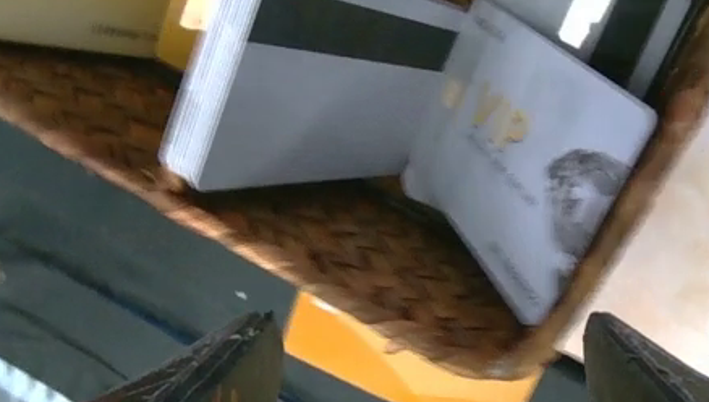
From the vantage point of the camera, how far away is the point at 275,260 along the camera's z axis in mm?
163

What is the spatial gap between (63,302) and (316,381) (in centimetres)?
10.5

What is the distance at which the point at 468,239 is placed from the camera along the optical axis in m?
0.182

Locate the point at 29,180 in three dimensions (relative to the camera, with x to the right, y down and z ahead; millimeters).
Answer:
(-121, -7, 281)

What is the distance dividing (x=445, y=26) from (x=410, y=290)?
77mm

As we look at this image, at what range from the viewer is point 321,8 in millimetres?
157

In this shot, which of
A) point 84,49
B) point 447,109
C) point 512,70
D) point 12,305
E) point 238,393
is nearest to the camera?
point 238,393

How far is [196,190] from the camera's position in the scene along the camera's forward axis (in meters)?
0.159

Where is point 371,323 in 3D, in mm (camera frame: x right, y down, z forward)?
(4, 27, 153)

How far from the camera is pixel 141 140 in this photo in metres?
0.197

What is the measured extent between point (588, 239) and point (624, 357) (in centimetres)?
3.2

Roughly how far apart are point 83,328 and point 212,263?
63 mm

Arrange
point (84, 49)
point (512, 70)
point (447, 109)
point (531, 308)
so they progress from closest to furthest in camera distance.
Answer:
1. point (531, 308)
2. point (512, 70)
3. point (447, 109)
4. point (84, 49)

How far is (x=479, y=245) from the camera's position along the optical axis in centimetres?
17.8

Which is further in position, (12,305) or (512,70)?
(12,305)

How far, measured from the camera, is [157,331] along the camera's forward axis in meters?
0.271

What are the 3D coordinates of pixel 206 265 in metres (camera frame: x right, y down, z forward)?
(-0.052, 0.023, 0.262)

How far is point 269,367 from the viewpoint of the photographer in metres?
0.143

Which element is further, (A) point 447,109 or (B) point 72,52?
(B) point 72,52

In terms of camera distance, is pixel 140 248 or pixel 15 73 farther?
pixel 140 248

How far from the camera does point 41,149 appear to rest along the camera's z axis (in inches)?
10.91

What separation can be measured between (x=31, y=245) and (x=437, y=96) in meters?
0.173

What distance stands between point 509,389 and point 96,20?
17.3cm
